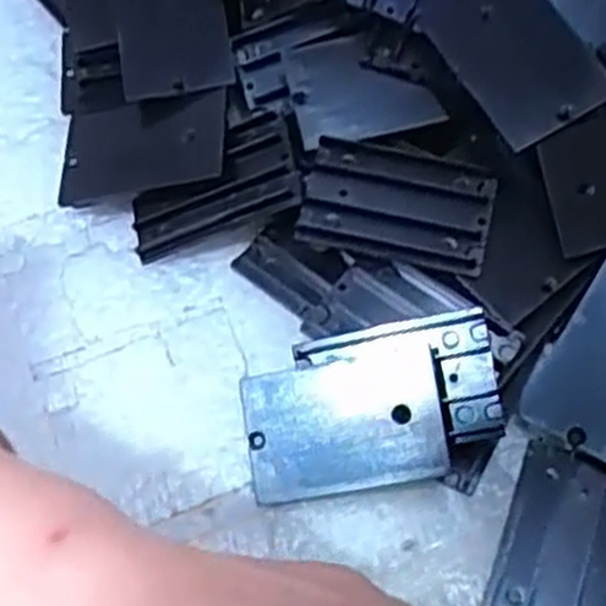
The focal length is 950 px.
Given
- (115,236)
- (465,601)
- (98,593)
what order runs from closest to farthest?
1. (98,593)
2. (465,601)
3. (115,236)

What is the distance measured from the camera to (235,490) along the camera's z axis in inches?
10.48

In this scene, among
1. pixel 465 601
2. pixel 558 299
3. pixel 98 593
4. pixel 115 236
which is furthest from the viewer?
pixel 115 236

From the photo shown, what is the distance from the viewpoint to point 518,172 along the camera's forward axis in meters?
0.284

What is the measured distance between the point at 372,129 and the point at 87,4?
4.35 inches

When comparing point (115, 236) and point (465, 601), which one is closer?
point (465, 601)

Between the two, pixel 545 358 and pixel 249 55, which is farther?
pixel 249 55

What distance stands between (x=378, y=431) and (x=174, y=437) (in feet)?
0.194

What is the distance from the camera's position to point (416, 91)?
0.300m

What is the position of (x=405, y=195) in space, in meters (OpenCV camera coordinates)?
(0.030, -0.032, 0.283)

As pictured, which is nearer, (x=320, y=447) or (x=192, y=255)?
(x=320, y=447)

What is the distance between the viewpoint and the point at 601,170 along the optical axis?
0.276 meters

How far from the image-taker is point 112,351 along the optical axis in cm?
28.9

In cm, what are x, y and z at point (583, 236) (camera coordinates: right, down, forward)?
(8.1, -1.9, 27.5)

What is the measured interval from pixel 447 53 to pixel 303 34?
0.048 m

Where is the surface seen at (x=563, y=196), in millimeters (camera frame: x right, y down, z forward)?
(75, -31, 276)

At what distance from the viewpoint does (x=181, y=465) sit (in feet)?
0.880

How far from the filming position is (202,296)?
0.976 ft

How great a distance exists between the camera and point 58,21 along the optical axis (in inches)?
13.32

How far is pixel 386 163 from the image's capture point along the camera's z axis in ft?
0.945

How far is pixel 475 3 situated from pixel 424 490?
0.150m

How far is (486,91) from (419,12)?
3.6 cm

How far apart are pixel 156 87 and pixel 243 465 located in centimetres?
12.8
